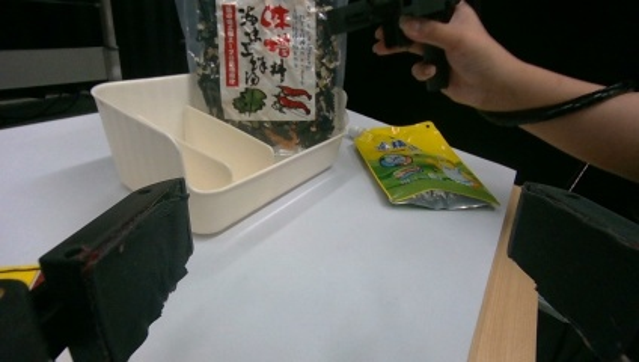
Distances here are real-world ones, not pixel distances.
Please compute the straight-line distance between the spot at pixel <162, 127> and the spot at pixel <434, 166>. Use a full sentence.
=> The spot at pixel <434, 166> lies at a distance from the spot at pixel <162, 127> of about 0.312 m.
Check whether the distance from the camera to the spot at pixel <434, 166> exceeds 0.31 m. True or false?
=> True.
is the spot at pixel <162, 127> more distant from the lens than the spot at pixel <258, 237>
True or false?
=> True.
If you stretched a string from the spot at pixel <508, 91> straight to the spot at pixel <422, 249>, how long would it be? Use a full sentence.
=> The segment joining the spot at pixel <508, 91> and the spot at pixel <422, 249> has a length of 0.180 m.
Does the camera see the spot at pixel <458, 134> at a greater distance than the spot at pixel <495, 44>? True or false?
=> True.
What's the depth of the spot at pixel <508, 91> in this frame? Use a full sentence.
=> In camera coordinates, the spot at pixel <508, 91> has a depth of 0.324 m.
